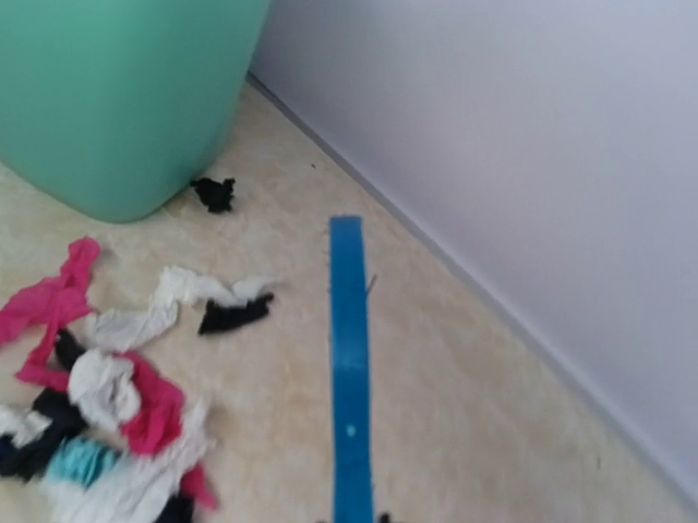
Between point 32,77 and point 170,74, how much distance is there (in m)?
0.099

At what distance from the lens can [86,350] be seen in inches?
13.52

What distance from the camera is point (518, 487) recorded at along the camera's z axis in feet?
1.286

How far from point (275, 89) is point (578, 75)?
363mm

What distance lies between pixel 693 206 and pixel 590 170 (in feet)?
0.287

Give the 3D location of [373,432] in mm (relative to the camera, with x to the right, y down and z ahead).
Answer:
(21, 120, 383)

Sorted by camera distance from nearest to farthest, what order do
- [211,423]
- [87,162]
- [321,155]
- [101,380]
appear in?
[101,380] < [211,423] < [87,162] < [321,155]

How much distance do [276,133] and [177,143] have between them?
19.7cm

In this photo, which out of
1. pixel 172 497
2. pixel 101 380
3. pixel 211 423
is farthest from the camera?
pixel 211 423

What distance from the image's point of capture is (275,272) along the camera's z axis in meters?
0.453

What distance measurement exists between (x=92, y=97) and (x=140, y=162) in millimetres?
63

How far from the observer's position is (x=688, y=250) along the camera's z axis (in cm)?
39.7

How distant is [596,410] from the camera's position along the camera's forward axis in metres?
0.474

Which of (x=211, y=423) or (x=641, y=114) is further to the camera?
(x=641, y=114)

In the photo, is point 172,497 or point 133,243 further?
point 133,243

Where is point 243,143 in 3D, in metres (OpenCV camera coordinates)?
(-0.102, -0.121, 0.557)

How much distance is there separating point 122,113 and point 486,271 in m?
0.359

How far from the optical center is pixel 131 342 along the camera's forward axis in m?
0.360

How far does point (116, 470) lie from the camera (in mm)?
272

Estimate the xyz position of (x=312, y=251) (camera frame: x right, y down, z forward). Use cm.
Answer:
(-2.7, -0.9, 48.4)

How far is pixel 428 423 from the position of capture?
40.4 cm

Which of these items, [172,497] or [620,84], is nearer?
[172,497]

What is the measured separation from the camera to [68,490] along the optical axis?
263 mm
